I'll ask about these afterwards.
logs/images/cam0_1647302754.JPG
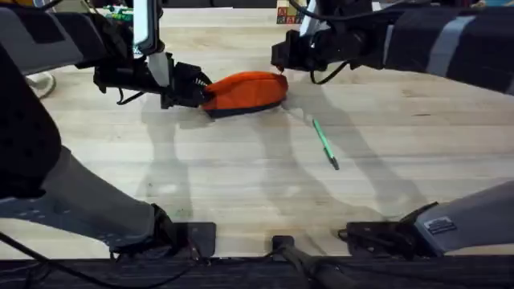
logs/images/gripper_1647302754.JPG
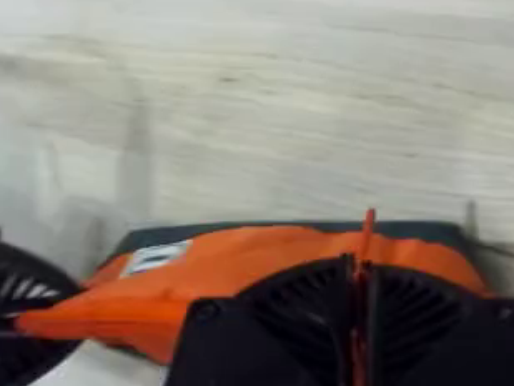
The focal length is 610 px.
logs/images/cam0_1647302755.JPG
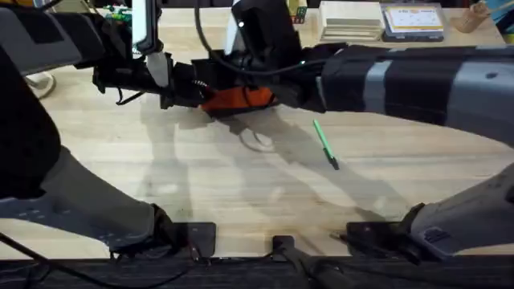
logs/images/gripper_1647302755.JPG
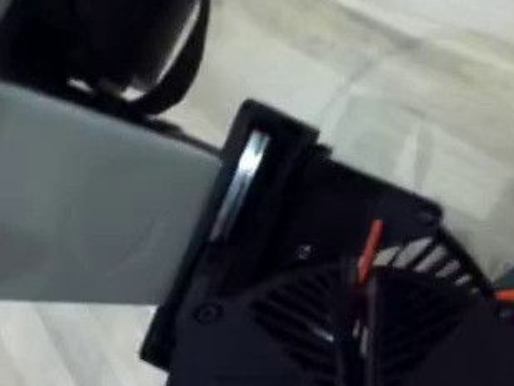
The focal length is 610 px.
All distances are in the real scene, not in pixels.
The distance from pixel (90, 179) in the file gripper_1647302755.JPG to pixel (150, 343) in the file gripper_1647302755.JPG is 0.071 m.
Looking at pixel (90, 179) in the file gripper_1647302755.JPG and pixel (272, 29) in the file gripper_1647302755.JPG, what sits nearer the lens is pixel (90, 179) in the file gripper_1647302755.JPG.
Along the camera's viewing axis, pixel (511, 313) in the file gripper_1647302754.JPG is 0.139 m out.
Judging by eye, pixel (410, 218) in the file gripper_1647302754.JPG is 0.293 m from the camera.
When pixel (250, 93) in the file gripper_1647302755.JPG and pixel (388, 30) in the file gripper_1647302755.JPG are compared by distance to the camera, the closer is pixel (388, 30) in the file gripper_1647302755.JPG.
